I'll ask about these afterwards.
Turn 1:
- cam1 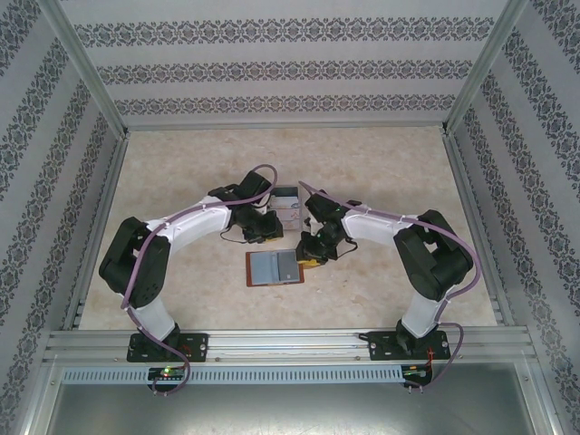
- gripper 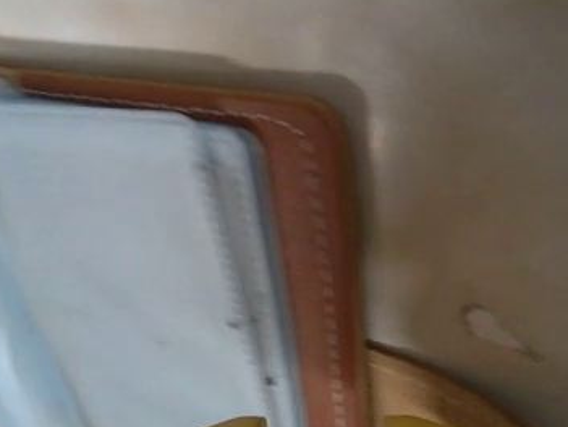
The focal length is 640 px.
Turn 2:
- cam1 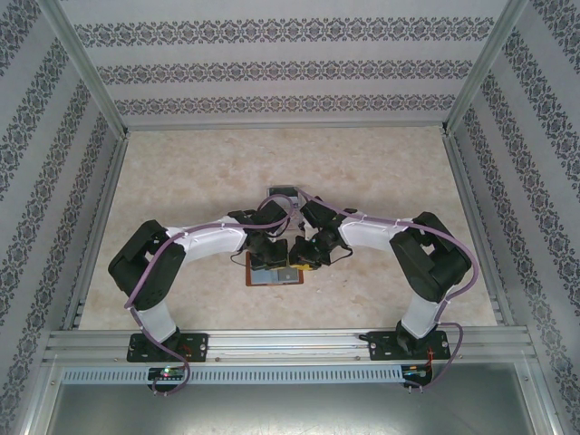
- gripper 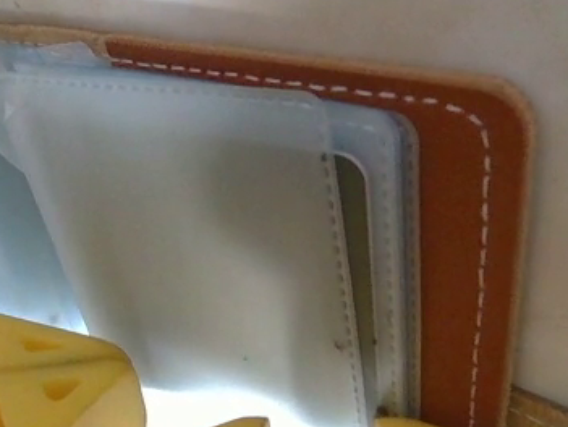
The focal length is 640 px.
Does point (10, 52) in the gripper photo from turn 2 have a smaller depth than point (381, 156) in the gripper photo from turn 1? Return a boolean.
False
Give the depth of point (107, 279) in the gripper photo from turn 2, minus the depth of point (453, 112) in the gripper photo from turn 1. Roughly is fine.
37 mm
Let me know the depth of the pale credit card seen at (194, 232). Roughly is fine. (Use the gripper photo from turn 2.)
91 mm
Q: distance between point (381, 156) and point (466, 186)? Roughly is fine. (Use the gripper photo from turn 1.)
12 mm
